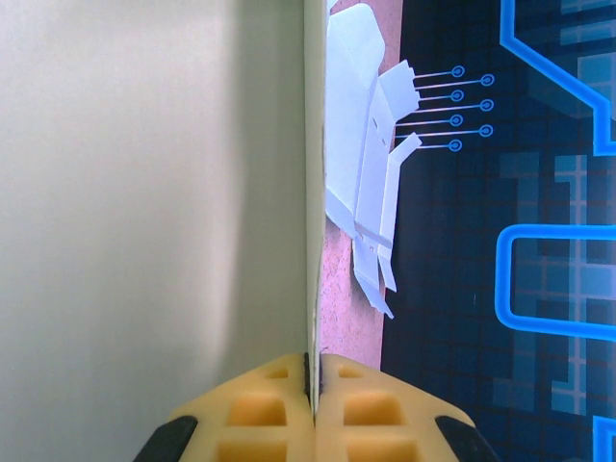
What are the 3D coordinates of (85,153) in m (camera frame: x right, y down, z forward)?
(-0.080, -0.029, 0.133)

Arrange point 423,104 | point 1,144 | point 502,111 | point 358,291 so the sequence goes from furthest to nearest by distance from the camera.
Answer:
point 423,104 → point 502,111 → point 358,291 → point 1,144

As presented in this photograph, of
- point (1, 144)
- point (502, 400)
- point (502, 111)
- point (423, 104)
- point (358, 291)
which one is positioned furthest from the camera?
point (423, 104)

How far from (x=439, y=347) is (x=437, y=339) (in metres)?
0.011

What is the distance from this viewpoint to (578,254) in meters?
0.450

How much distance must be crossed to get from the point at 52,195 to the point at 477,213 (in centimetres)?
49.0

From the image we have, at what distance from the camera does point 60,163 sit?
125 millimetres

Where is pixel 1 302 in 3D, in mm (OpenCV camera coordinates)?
(-92, 20, 112)

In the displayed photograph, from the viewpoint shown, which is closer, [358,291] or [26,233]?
[26,233]

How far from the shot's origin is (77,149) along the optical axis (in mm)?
131

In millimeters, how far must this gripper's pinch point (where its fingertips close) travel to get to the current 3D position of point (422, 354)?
461

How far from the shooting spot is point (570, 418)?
0.434 m

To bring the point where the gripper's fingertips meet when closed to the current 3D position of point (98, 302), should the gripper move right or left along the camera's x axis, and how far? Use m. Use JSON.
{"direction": "left", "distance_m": 0.080}

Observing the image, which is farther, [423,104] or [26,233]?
[423,104]

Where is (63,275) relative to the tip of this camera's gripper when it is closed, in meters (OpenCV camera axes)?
(-0.086, -0.021, 0.035)

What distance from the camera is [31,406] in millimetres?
120

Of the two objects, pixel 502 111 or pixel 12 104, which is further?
pixel 502 111

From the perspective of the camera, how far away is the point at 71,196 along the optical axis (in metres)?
0.129

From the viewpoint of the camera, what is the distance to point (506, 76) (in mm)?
509

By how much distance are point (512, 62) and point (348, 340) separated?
1.421ft

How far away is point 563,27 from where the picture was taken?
48.8cm

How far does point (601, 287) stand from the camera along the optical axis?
43.7 cm

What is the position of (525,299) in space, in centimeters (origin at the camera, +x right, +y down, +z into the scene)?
(27.0, 8.1, 46.8)

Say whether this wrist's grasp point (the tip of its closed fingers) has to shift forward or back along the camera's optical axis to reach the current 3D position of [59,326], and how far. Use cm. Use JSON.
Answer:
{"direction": "forward", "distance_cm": 3.4}

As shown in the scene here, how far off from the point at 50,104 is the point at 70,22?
0.030 metres

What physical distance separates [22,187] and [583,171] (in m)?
0.550

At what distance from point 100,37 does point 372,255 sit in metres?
0.372
